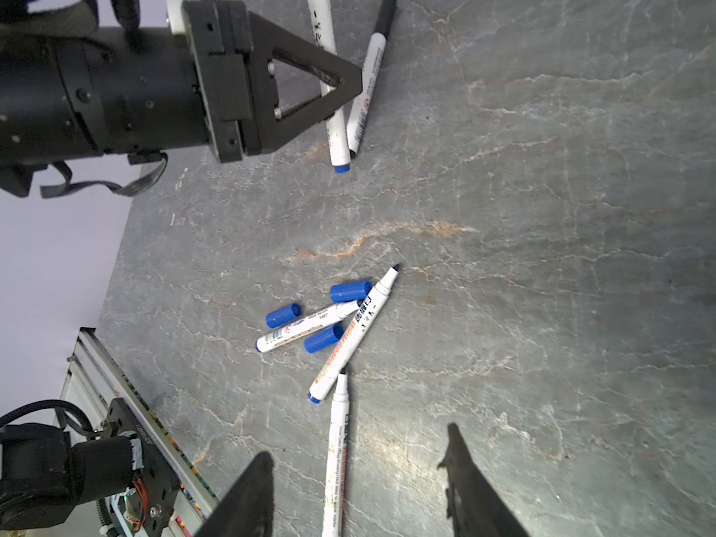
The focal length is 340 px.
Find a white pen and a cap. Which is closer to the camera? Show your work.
White pen: at (379, 293), depth ~ 25.3 cm
Cap: at (289, 314), depth ~ 30.6 cm
Compare the depths: 25.3 < 30.6
Closer to the camera: white pen
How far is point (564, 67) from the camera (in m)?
0.214
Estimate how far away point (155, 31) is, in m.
0.171
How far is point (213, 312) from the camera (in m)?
0.392
